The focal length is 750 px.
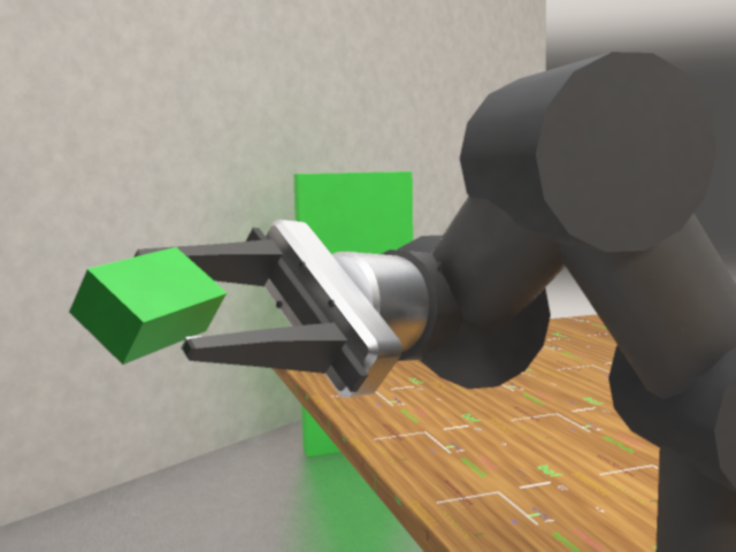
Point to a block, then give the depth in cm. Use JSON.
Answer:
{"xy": [146, 303], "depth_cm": 34.6}

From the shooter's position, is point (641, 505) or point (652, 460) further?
point (652, 460)

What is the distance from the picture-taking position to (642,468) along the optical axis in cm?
82.2

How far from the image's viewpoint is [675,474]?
451 millimetres

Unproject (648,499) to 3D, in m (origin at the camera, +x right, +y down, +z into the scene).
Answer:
(0.277, 0.221, 0.746)

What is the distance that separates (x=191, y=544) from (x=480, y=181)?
2.488 m

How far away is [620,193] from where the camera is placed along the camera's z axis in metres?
0.366

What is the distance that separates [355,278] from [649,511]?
445mm

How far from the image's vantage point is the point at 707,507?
437mm

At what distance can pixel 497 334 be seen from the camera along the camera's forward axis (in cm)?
50.5

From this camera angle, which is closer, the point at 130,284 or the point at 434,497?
the point at 130,284

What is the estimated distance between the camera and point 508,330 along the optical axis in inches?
19.93

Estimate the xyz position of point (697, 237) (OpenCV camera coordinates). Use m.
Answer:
(0.176, -0.021, 0.403)

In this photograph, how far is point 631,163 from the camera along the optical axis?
0.365 m

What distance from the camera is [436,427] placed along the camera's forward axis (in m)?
0.966

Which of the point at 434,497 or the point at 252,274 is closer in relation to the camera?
the point at 252,274

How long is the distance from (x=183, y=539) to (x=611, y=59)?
8.614ft

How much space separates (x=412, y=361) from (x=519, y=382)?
0.209 m
